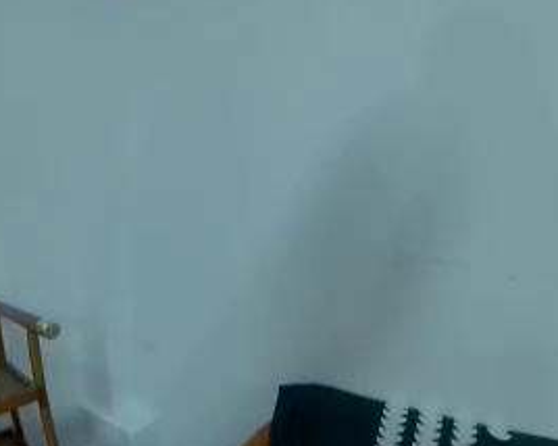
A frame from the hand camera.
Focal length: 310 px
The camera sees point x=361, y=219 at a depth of 0.571 meters.
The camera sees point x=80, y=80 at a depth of 0.793 meters.
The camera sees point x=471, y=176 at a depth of 0.501 meters.
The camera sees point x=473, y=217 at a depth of 0.495 meters.
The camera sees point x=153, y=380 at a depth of 0.758 meters.
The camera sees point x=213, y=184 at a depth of 0.701 meters.
